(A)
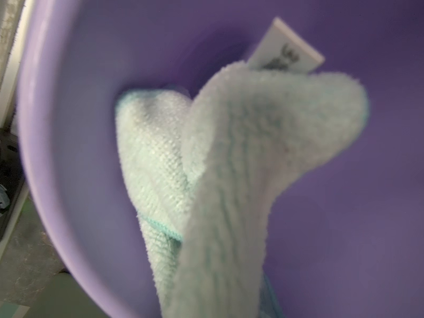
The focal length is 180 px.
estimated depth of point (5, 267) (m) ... 0.31
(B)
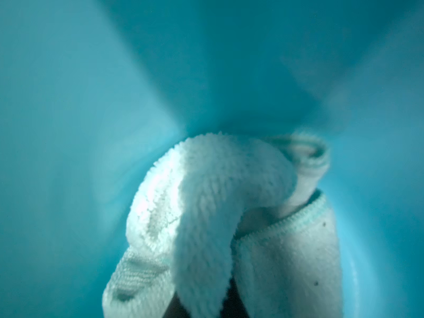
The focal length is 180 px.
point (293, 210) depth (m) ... 0.09
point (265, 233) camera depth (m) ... 0.09
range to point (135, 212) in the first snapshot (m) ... 0.08
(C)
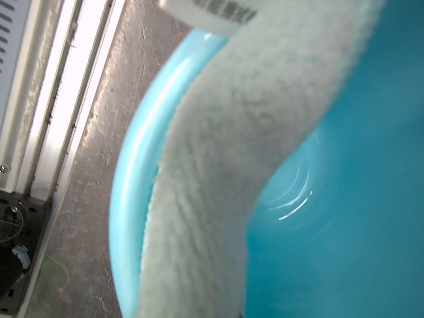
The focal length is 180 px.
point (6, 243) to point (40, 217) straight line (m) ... 0.06
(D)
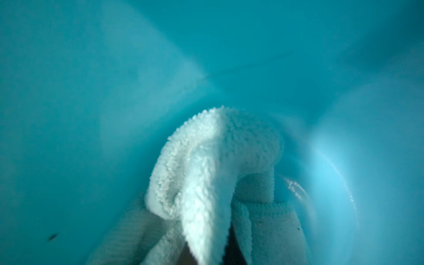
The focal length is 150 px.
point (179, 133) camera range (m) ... 0.07
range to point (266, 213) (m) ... 0.09
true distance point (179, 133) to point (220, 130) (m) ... 0.02
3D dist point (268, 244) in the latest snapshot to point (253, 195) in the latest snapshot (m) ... 0.03
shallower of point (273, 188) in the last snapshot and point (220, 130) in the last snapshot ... point (220, 130) in the last snapshot
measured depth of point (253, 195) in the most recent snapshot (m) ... 0.10
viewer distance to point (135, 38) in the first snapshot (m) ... 0.06
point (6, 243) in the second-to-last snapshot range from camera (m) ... 0.24
